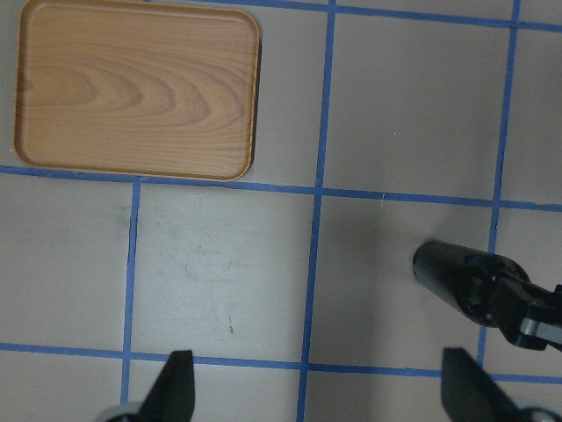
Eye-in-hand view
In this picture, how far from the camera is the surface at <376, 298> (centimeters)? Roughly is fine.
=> It's about 55cm away.
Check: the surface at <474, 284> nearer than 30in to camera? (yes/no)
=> yes
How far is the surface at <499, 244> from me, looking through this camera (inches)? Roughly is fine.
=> That's 22in.
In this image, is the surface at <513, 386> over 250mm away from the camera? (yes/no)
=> yes
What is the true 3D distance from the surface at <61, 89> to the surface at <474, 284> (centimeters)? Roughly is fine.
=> Close to 54cm.
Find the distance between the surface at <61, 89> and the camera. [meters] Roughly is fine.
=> Somewhere near 0.53m.
